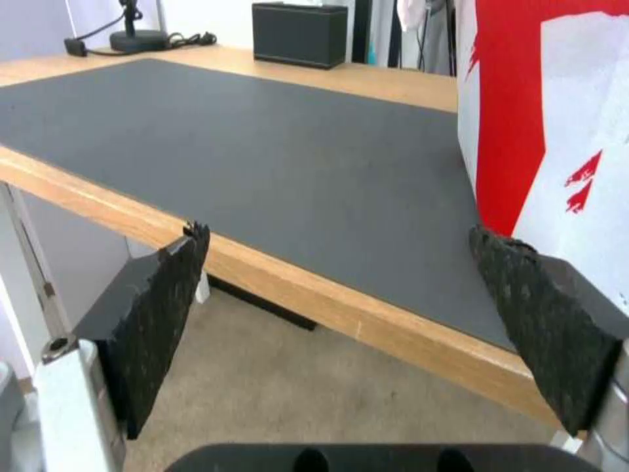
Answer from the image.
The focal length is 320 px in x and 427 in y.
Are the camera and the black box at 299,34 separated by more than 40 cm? yes
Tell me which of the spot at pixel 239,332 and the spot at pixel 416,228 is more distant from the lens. the spot at pixel 239,332
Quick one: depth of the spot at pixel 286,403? 108.9 cm
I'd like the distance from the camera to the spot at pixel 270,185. 35.5 cm
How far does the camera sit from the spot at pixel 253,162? 39.1 cm
